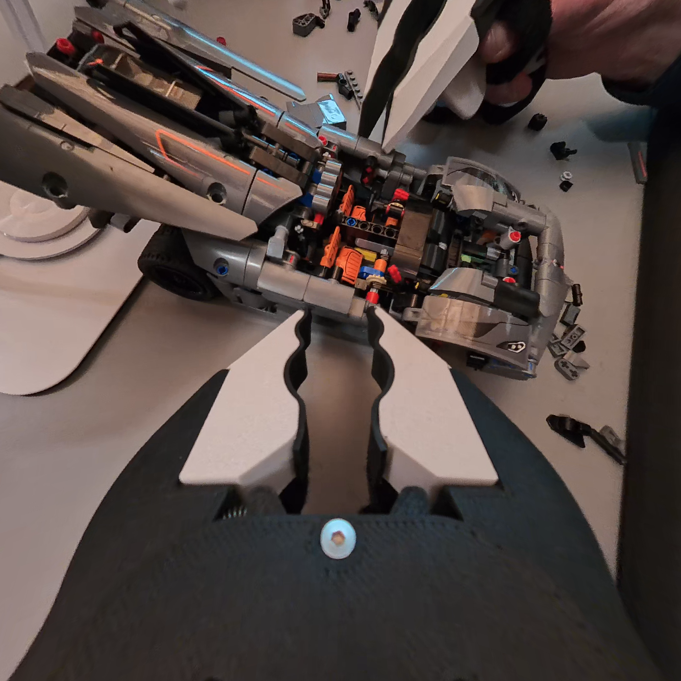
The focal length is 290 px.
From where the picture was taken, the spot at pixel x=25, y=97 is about 0.108 meters away.
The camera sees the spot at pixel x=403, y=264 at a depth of 0.158 meters.
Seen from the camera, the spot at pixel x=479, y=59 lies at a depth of 0.167 meters.
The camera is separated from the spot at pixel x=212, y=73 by 0.137 meters.
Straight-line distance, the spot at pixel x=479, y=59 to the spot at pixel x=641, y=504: 0.269 meters.
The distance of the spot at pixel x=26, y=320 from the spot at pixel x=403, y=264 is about 0.230 meters.
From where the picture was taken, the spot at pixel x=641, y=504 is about 0.158 meters away.
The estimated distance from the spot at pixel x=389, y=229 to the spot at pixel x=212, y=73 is 0.114 meters.
